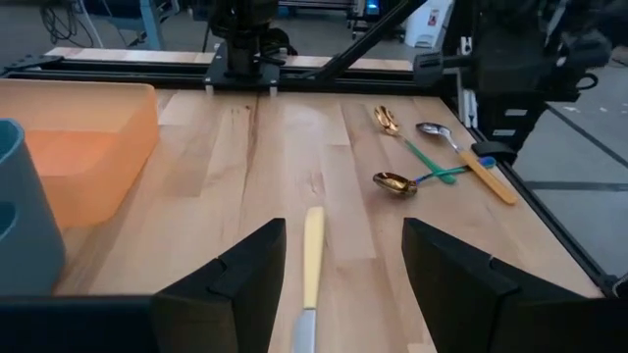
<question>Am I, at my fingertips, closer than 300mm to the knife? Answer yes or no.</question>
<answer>yes</answer>
